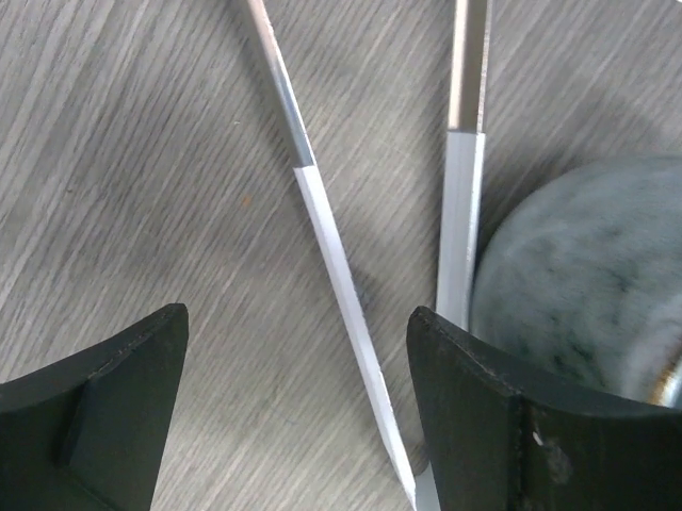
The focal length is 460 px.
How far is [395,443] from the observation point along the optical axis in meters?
0.190

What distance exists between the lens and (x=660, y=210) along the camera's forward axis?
10.9 cm

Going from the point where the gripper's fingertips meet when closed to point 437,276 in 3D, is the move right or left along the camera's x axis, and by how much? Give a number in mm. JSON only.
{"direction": "right", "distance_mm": 51}

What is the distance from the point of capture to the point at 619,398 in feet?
0.257

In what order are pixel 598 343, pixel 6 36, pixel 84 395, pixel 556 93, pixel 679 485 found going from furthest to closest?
pixel 556 93 → pixel 6 36 → pixel 598 343 → pixel 84 395 → pixel 679 485

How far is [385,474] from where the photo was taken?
0.644 feet

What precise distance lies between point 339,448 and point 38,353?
0.121 metres

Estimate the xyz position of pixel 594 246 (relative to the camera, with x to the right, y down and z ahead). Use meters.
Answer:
(0.060, -0.002, 0.114)

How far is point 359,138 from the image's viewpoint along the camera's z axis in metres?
0.157

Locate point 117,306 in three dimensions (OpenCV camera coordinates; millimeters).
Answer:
(-79, 18, 157)

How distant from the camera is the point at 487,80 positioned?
15.9cm

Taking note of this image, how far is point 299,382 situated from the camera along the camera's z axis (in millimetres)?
178

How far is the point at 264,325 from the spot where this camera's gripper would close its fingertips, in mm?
25

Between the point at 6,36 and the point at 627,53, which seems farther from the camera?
the point at 627,53

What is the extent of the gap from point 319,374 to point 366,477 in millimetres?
55

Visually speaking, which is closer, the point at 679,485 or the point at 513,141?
the point at 679,485

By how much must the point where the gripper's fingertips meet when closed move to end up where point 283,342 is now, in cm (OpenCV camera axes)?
(-0.6, 1.3, 2.4)

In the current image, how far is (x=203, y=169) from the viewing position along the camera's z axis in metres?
0.150

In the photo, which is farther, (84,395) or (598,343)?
(598,343)

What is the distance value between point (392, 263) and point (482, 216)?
0.037 meters

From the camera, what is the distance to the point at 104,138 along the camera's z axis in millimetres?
142

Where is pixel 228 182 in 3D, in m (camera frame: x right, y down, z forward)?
(-0.038, -0.024, 0.153)

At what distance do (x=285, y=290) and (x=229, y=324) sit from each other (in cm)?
2.4

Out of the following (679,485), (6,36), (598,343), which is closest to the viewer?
(679,485)

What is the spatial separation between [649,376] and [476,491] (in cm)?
4.1

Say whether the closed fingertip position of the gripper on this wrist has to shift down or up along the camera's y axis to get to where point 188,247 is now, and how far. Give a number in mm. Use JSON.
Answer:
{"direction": "up", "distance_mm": 23}
